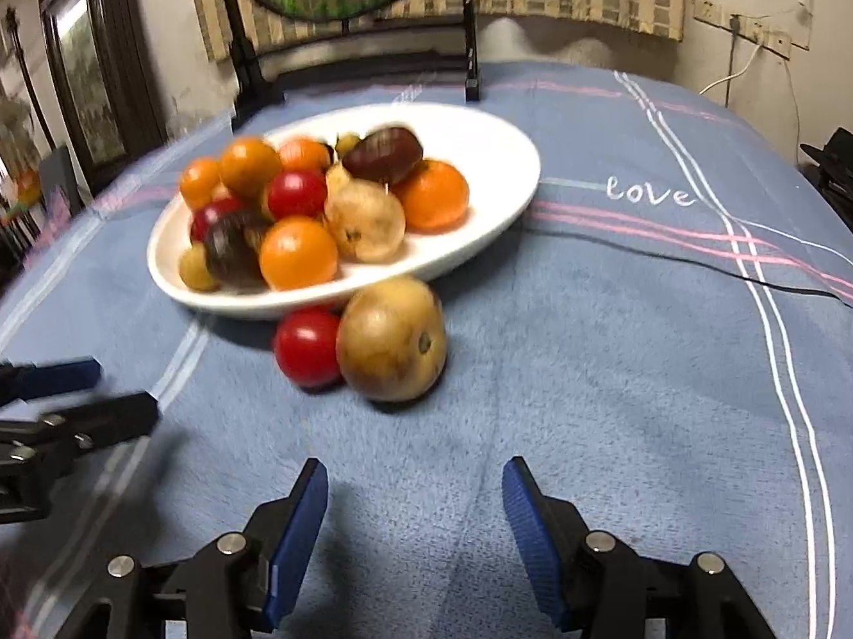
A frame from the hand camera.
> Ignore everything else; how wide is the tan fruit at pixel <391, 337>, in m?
Best guess: 0.039 m.
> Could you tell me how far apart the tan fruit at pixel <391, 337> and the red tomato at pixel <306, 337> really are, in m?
They're about 0.039 m apart.
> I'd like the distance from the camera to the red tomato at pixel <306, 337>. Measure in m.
Approximately 0.146 m.
